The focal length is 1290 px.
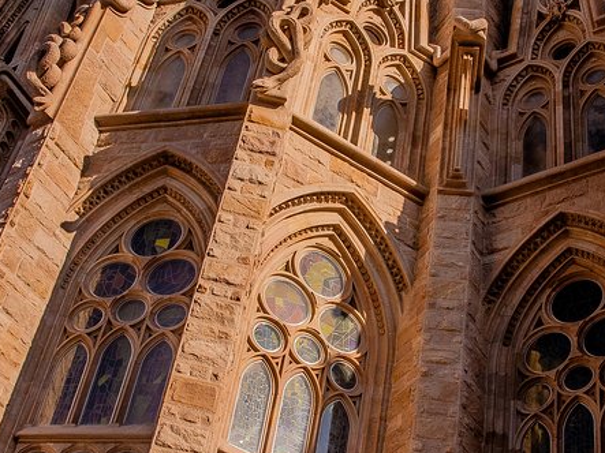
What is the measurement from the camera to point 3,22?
58.0 feet

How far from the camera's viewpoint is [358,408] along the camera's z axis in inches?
460

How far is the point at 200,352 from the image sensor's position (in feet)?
34.3

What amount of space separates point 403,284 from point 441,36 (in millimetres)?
4060

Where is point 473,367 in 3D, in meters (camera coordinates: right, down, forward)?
(1.57, 1.30, 11.78)

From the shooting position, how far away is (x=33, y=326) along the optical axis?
1168 centimetres

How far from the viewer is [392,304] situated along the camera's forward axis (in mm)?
12417

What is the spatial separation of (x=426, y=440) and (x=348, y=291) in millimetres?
2007

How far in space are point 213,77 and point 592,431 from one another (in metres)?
6.04

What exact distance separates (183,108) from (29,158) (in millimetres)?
1763

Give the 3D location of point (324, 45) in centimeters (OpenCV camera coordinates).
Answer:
(25, -203, 1441)

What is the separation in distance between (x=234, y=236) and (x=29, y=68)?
20.1 feet

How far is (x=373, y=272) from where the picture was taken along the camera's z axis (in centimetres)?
1259

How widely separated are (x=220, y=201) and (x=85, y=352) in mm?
1847

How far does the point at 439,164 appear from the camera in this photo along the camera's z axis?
1344 cm

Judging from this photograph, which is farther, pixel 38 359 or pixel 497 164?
pixel 497 164

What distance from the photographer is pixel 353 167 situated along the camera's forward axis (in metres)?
13.2

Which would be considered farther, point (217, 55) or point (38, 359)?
point (217, 55)

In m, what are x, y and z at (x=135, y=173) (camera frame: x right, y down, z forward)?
(-1.68, -0.53, 13.00)

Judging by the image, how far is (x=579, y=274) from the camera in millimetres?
12546
